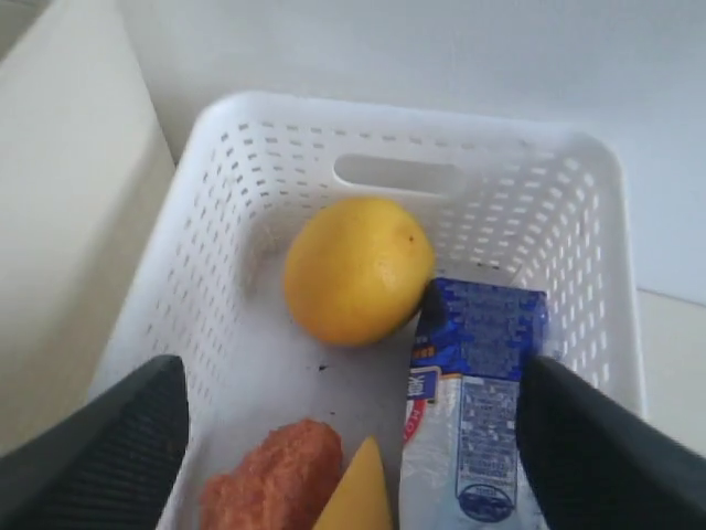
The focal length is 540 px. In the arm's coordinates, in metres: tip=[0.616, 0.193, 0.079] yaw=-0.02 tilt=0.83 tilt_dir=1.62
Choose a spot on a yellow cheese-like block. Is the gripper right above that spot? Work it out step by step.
Yellow cheese-like block: at (359, 507)
Where the gripper would land: (365, 444)
Gap right in the picture ≈ -0.002 m
Gap up in the picture ≈ -0.020 m
Picture right, in the arm's axes = (cos(yaw), sin(yaw)) = (cos(-0.02), sin(-0.02)) = (1.000, -0.020)
Picture up, in the arm's axes = (-sin(yaw), cos(yaw)) = (0.020, 1.000)
Move = gap right * picture right + gap up * picture up = -0.002 * (1.000, -0.020) + (-0.020) * (0.020, 1.000) = (-0.002, -0.020) m
Target = tip + move = (0.616, 0.193) + (-0.002, -0.020) = (0.614, 0.173) m
Distance to move = sqrt((-0.002)^2 + (-0.020)^2) = 0.02010 m
Lined up (within 0.02 m)? 0.02010 >= 0.02, so no
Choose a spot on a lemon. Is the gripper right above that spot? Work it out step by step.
Lemon: at (359, 265)
Where the gripper would land: (365, 444)
Gap right in the picture ≈ -0.001 m
Gap up in the picture ≈ 0.061 m
Picture right, in the arm's axes = (cos(yaw), sin(yaw)) = (cos(-0.02), sin(-0.02)) = (1.000, -0.020)
Picture up, in the arm's axes = (-sin(yaw), cos(yaw)) = (0.020, 1.000)
Move = gap right * picture right + gap up * picture up = -0.001 * (1.000, -0.020) + 0.061 * (0.020, 1.000) = (0.000, 0.061) m
Target = tip + move = (0.616, 0.193) + (0.000, 0.061) = (0.616, 0.254) m
Distance to move = sqrt(0.000^2 + 0.061^2) = 0.061 m
Lined up (within 0.02 m)? 0.061 >= 0.02, so no
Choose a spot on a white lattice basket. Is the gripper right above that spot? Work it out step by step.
White lattice basket: at (519, 201)
Where the gripper would land: (365, 444)
Gap right in the picture ≈ 0.061 m
Gap up in the picture ≈ 0.088 m
Picture right, in the arm's axes = (cos(yaw), sin(yaw)) = (cos(-0.02), sin(-0.02)) = (1.000, -0.020)
Picture up, in the arm's axes = (-sin(yaw), cos(yaw)) = (0.020, 1.000)
Move = gap right * picture right + gap up * picture up = 0.061 * (1.000, -0.020) + 0.088 * (0.020, 1.000) = (0.063, 0.087) m
Target = tip + move = (0.616, 0.193) + (0.063, 0.087) = (0.679, 0.280) m
Distance to move = sqrt(0.063^2 + 0.087^2) = 0.107 m
Lined up (within 0.02 m)? 0.107 >= 0.02, so no
